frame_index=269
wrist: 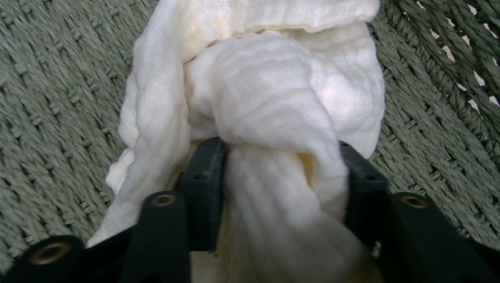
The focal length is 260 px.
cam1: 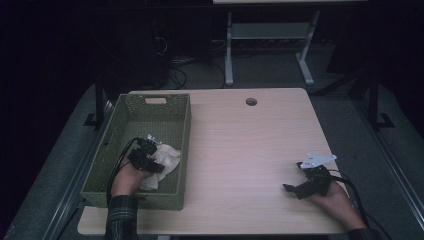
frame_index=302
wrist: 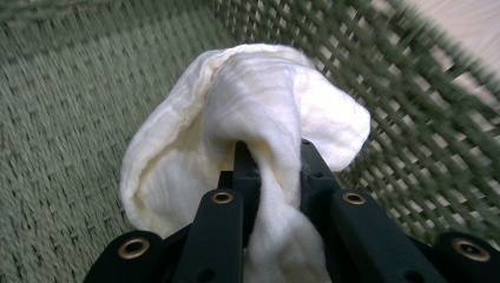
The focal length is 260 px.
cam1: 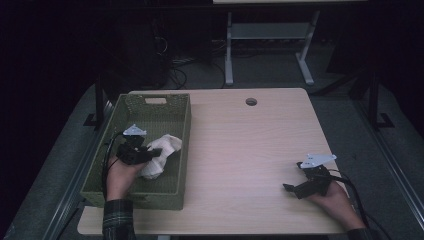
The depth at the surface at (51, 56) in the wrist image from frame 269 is 127 millimetres.
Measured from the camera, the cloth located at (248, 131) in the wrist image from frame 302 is 89 millimetres away.
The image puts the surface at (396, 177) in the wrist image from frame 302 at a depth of 157 millimetres.
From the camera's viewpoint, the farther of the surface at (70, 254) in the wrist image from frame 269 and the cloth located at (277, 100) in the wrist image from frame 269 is the cloth located at (277, 100) in the wrist image from frame 269.
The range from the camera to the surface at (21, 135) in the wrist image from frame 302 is 184 millimetres.
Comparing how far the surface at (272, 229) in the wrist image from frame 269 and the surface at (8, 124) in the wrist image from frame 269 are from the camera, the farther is the surface at (8, 124) in the wrist image from frame 269.
